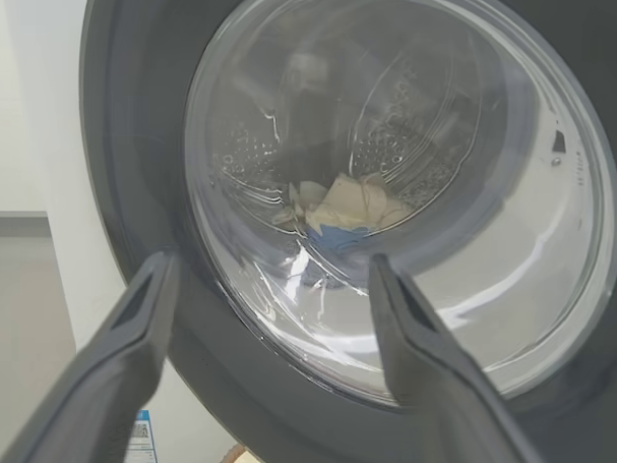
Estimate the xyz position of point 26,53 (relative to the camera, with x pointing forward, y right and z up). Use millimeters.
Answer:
(381, -232, 146)

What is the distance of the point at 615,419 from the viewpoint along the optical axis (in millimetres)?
262

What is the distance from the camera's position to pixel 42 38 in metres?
0.38

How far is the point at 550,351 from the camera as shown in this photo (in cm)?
28.7

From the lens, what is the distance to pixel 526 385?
0.30 metres

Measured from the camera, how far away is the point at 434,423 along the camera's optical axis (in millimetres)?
78

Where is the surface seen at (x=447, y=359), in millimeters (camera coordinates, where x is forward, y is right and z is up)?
(80, 21, -20)

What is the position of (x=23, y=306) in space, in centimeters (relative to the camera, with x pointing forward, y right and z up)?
(100.6, -59.4, -15.9)

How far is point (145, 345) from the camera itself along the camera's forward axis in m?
0.08

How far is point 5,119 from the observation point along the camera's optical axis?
1.08 meters

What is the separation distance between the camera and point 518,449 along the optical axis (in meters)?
0.07

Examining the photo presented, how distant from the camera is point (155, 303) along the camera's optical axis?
89 millimetres
